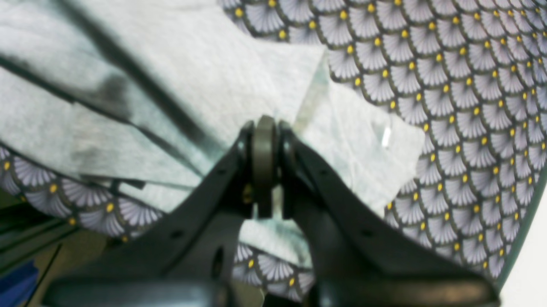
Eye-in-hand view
Given the surface at (513, 151) and the surface at (109, 103), return the one closer to the camera. Reply in plain English.
Between the surface at (513, 151) and the surface at (109, 103), the one that comes first in depth is the surface at (109, 103).
How far is it from the surface at (241, 246) over to the surface at (109, 103)? Reply in plain English.
The segment joining the surface at (241, 246) and the surface at (109, 103) has a length of 5.8 inches.
Between the surface at (433, 116) and the surface at (250, 33), what's closest to the camera? Reply in plain English.
Between the surface at (433, 116) and the surface at (250, 33), the one more in the foreground is the surface at (250, 33).
